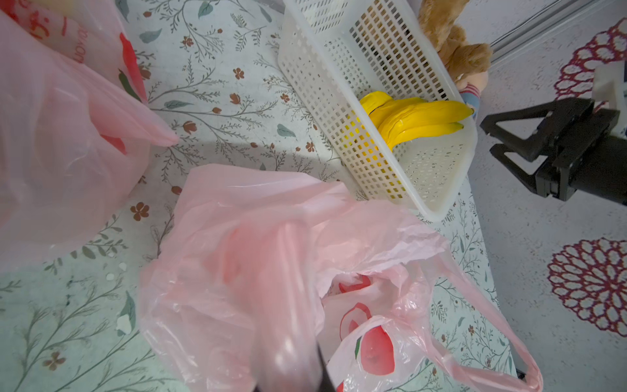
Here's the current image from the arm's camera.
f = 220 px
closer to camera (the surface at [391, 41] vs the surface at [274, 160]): The surface at [274, 160].
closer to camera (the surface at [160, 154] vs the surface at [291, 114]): The surface at [160, 154].
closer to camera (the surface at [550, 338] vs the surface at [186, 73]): The surface at [186, 73].
